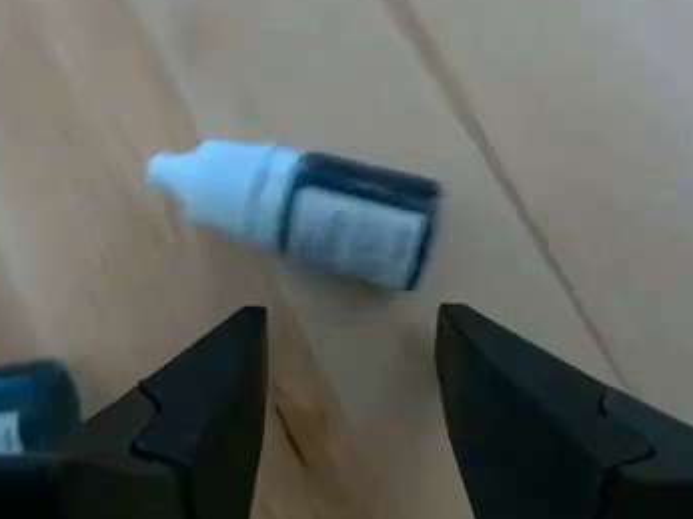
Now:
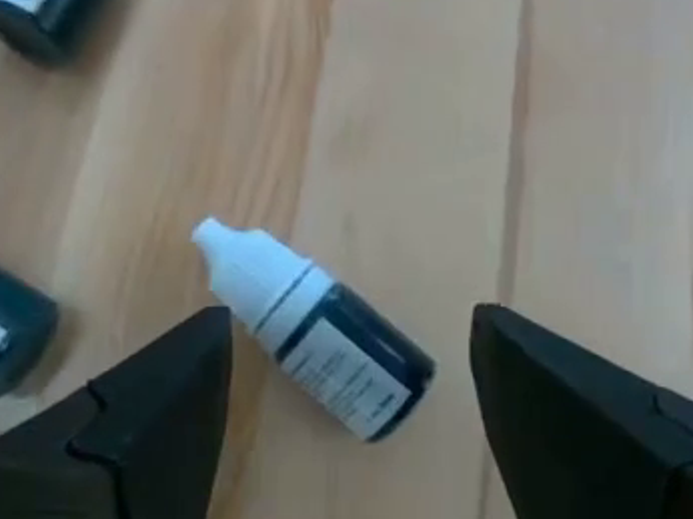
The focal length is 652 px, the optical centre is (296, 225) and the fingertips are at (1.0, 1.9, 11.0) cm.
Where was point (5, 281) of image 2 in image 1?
out of view
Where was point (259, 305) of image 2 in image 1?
[236, 205]
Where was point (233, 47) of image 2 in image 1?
[36, 31]
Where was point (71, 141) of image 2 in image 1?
out of view
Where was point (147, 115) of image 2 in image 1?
[10, 147]
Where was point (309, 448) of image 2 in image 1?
[348, 318]
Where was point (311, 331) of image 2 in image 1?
[300, 206]
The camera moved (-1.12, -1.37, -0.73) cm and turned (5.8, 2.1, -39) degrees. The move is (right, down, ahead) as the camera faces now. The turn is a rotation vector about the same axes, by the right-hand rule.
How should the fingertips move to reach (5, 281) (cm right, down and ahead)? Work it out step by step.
Same point in image 1: out of view, so can't triangulate
Depth ≈ 10.8 cm
Right of the camera = (x - centre x) × depth / focal length = (5 - 296) × 10.8 / 652 = -4.8 cm
Down from the camera = (y - centre y) × depth / focal length = (281 - 225) × 10.8 / 652 = 0.9 cm
Offset = (right, down, depth) - fingertips = (-4.8, 0.9, 10.8) - (1.0, 1.9, 11.0) = (-5.8, -1.0, -0.2) cm
Between the fingers? no
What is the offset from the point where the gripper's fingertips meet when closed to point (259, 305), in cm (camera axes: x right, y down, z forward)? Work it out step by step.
Same point in image 1: (236, 205)
Lens distortion: small
Corrected for the turn = (236, 205) rotated by (-5.8, -2.1, 39) degrees = (218, 225)
Shift in y = 225 - 305 = -80 px
Pixels from centre = 225 - 225 = 0 px
Depth = (focal length × move down - pixels from centre × move ahead) / shift = (652 × (-1.37) - 0 × (-0.73)) / (-80) = (-893.24 - 0) / (-80) = -893.24 / (-80) = 11.2 cm
Right of the camera = (x - centre x) × depth / focal length = (259 - 296) × 11.2 / 652 = -0.6 cm
Down from the camera = (y - centre y) × depth / focal length = (305 - 225) × 11.2 / 652 = 1.4 cm
Offset = (right, down, depth) - fingertips = (-0.6, 1.4, 11.2) - (1.0, 1.9, 11.0) = (-1.6, -0.5, 0.2) cm
Between the fingers? yes
